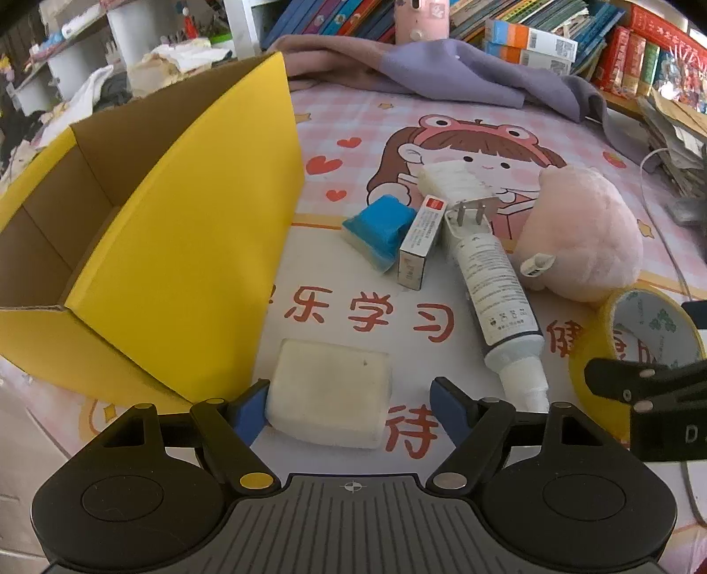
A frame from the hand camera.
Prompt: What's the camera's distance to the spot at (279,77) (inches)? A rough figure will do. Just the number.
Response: 7

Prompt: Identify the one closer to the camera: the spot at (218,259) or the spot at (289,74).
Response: spot at (218,259)

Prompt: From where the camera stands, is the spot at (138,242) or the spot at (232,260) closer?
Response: spot at (138,242)

